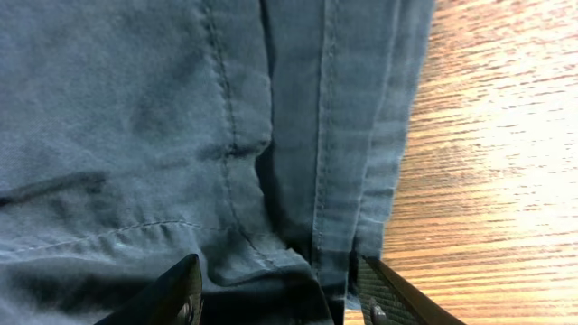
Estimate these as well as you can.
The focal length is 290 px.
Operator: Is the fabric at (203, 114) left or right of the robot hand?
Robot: Left.
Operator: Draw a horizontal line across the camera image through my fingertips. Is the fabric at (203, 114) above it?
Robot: Yes.
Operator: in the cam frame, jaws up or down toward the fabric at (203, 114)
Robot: Up.
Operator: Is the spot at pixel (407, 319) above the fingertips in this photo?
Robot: No.
